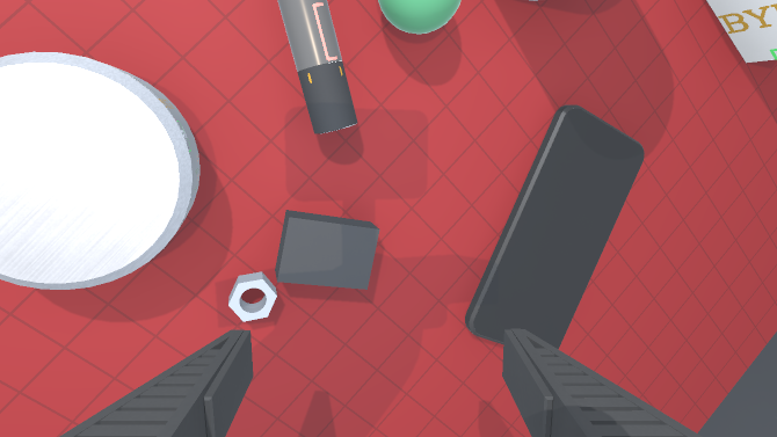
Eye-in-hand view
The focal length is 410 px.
- vertical fingertip jog to the can located at (x=66, y=170) in wrist frame (metres; use signs: + is down): -0.05
- sideways and up-down end effector shift to pixel (x=676, y=179) (metres; use signs: + is right and down): +0.20, -0.03
- Vertical fingertip aim correction toward the battery located at (x=314, y=46) (wrist cam): up
- gripper centering move for pixel (x=84, y=173) (metres; count right and down as positive): -0.10, -0.05
- alignment offset from the tool axis to the phone located at (x=556, y=228) (metres; positive means right and down): +0.11, +0.00
